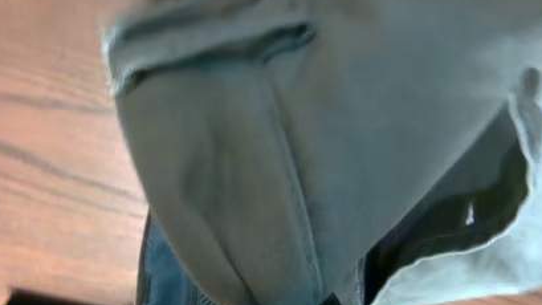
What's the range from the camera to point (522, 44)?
That's 0.264 meters.
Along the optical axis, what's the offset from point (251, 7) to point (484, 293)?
The gap is 0.107 meters.
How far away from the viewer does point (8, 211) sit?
0.354 meters.
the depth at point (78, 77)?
0.294 meters or so.
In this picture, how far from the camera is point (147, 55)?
That's 0.267 meters.
